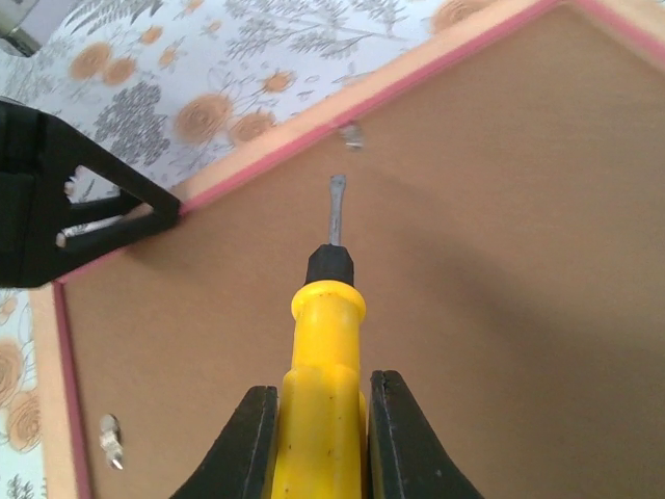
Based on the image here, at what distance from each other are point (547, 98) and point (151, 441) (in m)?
0.24

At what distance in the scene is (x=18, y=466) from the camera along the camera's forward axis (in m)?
0.21

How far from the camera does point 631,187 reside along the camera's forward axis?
18.7cm

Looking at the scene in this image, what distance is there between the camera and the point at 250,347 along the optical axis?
0.20 meters

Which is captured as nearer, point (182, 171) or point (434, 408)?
point (434, 408)

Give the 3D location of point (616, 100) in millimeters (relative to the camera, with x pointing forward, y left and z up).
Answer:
(206, -124, 65)

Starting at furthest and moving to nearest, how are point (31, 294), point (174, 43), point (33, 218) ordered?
point (174, 43) > point (31, 294) > point (33, 218)

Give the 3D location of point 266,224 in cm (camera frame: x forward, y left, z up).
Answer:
(22.2, 3.4, 1.3)

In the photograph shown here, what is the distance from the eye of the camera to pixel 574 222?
0.19 metres

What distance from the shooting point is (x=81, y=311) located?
23.0 cm

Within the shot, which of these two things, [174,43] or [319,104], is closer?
[319,104]

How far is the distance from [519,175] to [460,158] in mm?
26

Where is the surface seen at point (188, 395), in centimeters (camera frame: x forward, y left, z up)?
(19.3, 6.4, -6.5)

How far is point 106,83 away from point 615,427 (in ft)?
1.21

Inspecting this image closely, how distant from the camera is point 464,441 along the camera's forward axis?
0.533 feet

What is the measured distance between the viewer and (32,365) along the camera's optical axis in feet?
0.76

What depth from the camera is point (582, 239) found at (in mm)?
183

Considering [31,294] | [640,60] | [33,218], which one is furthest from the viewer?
[31,294]

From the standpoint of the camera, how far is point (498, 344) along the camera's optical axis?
0.17m

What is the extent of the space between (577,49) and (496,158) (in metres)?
0.07

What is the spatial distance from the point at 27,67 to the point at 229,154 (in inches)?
10.00

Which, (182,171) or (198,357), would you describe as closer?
(198,357)

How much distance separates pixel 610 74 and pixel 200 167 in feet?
0.70
